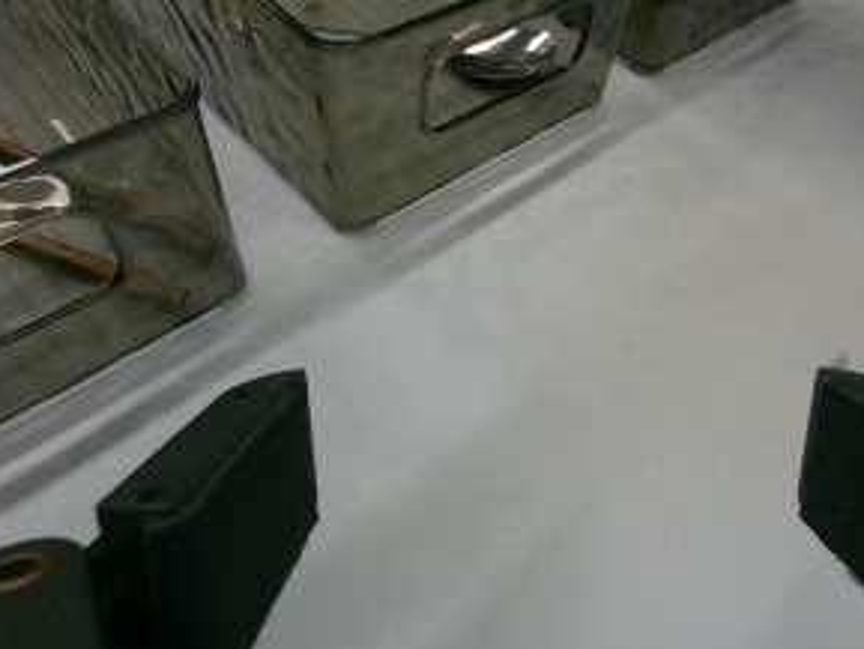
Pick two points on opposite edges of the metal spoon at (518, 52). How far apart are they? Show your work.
True span ≈ 4.4 cm
Opposite edges: (460, 72), (553, 41)
Span in the image = √((553 − 460)² + (72 − 41)²) = 98 px
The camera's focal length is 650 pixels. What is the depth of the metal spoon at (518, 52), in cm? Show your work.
Distance = focal length × true span ÷ span in the image = 650 × 4.4 ÷ 98 = 29.2 cm
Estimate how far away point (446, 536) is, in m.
0.187
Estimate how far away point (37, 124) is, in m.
0.248
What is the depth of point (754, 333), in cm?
24.3
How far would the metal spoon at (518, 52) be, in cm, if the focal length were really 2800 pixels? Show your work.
Distance = focal length × true span ÷ span in the image = 2800 × 4.4 ÷ 98 = 125.7 cm
